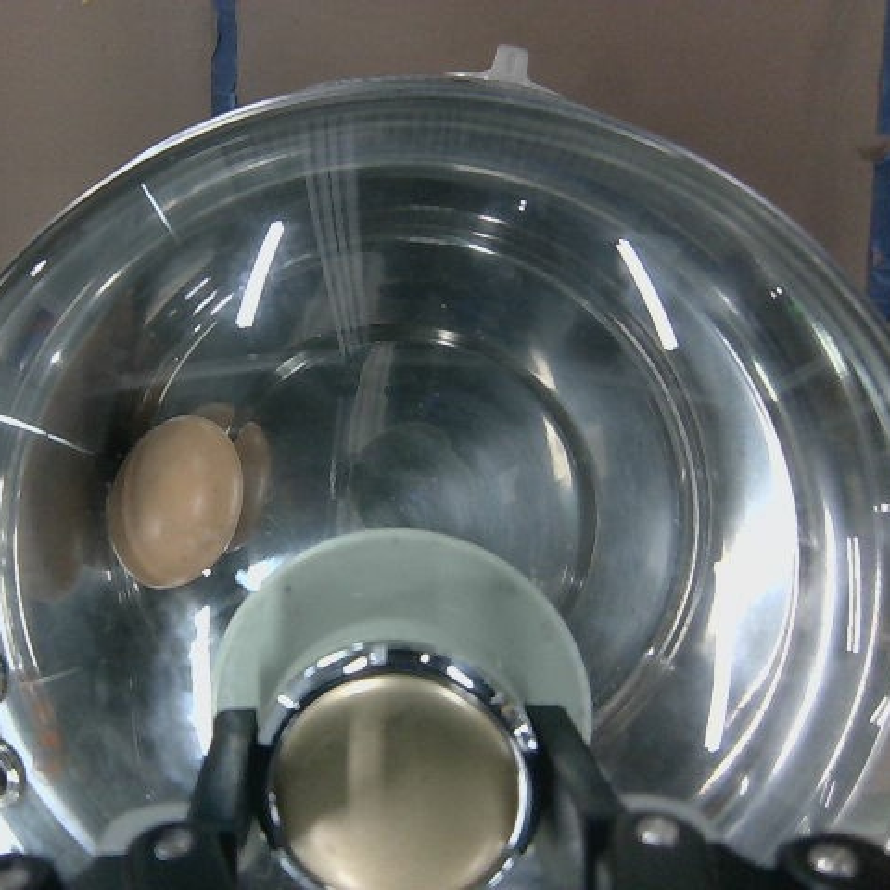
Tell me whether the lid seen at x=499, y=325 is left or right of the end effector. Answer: Right
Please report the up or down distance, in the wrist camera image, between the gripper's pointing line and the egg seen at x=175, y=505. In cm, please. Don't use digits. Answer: Up by three centimetres
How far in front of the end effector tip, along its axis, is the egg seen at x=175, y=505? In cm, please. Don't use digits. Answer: Eleven centimetres
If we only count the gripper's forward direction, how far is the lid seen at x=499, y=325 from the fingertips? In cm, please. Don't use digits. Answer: Twelve centimetres
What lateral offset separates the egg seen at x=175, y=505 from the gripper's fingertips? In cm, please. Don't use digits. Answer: Left by six centimetres
